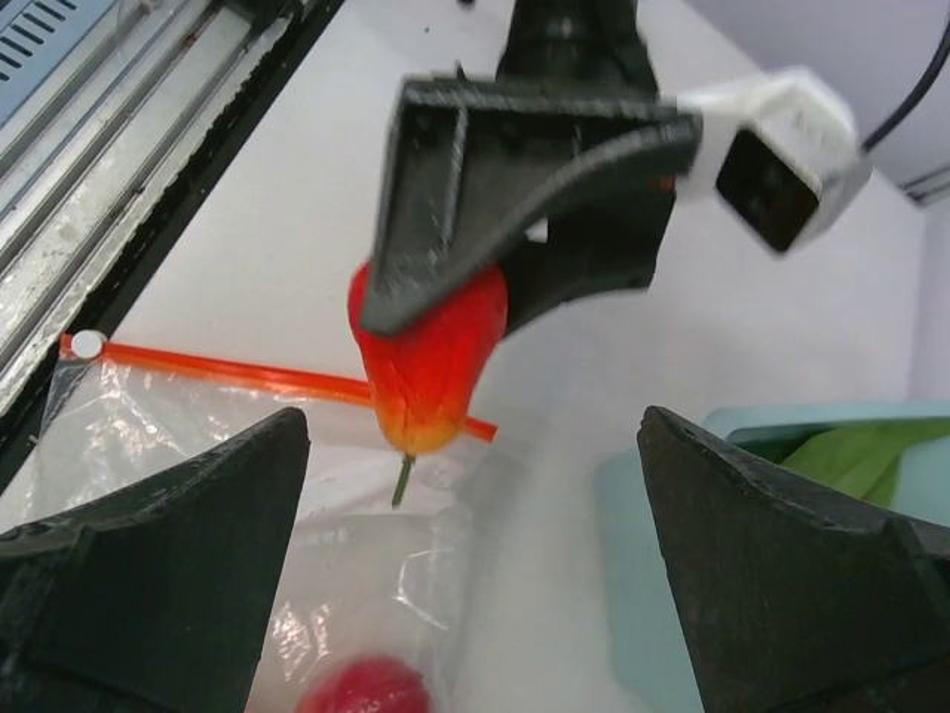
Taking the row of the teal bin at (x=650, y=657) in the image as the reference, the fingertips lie above it.
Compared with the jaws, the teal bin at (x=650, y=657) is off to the right.
